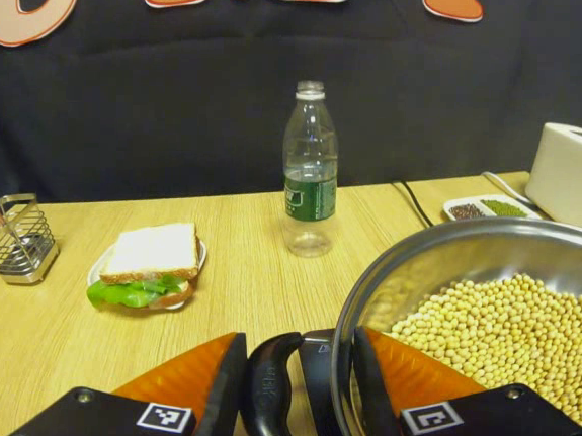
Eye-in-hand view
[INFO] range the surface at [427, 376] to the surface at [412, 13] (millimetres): 529
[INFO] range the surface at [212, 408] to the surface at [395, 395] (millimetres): 51
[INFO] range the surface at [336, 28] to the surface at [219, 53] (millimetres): 181
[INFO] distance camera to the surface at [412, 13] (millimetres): 381
